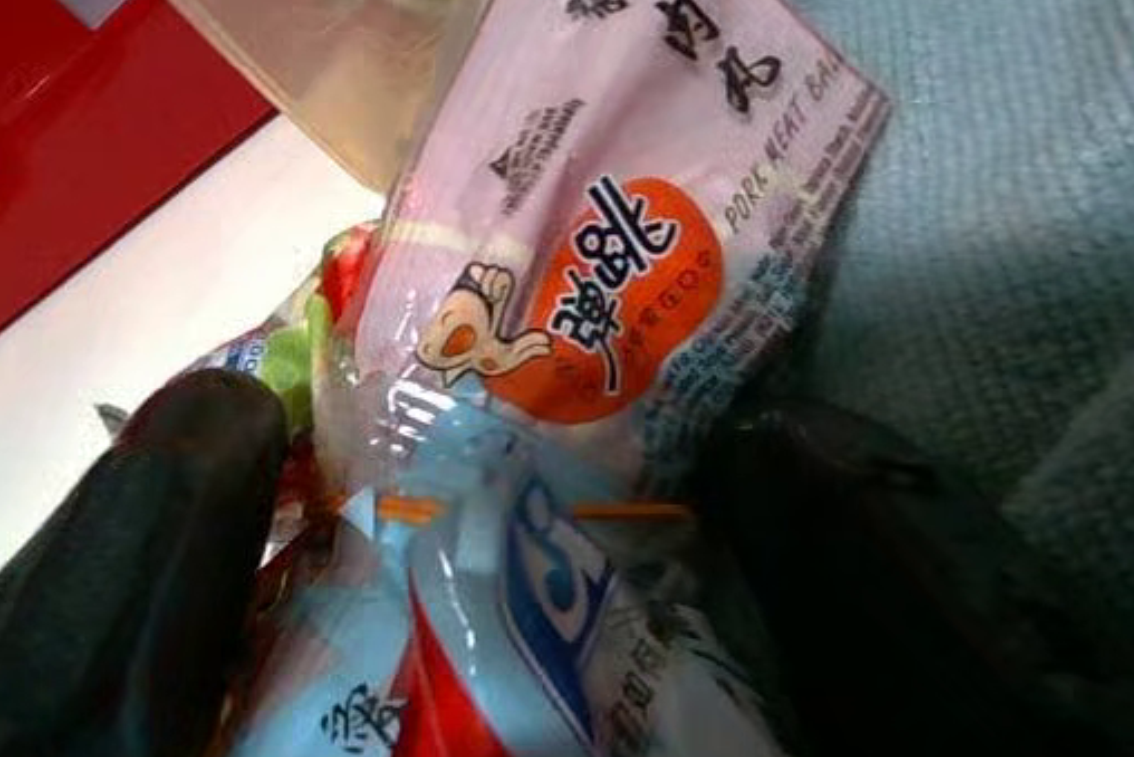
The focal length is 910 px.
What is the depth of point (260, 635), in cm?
7.7
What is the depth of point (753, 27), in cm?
9.2
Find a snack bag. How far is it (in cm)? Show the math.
Location: (617, 202)
Edges: (413, 161), (791, 328)
Size in pixels = √((791 − 413)² + (328 − 161)²) = 413 px
Real size ≈ 4.4 cm
Depth = focal length × real size / size in pixels = 910 × 4.4 / 413 = 9.7 cm
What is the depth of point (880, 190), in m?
0.098
